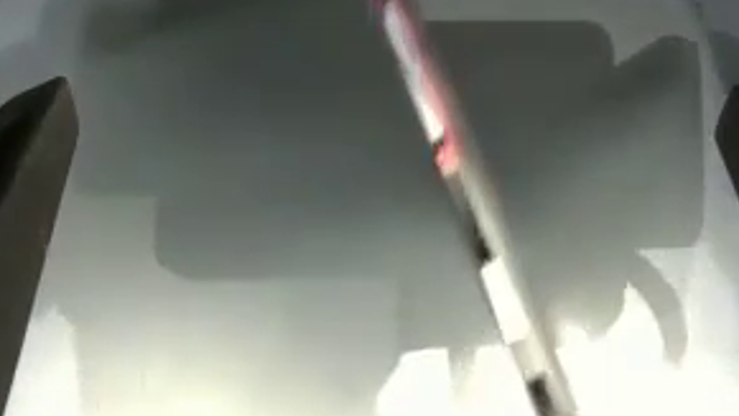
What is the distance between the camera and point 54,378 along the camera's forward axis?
0.151m

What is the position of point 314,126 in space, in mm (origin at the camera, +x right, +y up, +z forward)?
(-9, 14, 144)

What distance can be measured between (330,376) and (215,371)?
2.1cm

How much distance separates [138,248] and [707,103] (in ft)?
0.334

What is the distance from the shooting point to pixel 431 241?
0.149 m

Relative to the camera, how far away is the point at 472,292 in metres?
0.152

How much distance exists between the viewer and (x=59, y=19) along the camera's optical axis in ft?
0.451

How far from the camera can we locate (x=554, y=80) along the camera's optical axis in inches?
5.68

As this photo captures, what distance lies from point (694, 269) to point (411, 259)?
0.050m

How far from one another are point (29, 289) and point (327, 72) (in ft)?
0.195

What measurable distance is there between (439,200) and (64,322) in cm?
7.0

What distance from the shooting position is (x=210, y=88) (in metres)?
0.142

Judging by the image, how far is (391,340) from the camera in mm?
152

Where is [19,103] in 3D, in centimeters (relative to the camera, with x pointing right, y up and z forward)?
(-5.0, 1.5, 11.7)

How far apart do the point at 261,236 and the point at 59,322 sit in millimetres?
39

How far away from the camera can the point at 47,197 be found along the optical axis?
118 mm

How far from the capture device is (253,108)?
0.143m

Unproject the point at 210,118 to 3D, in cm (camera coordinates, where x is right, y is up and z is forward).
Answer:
(-2.7, 1.5, 14.2)
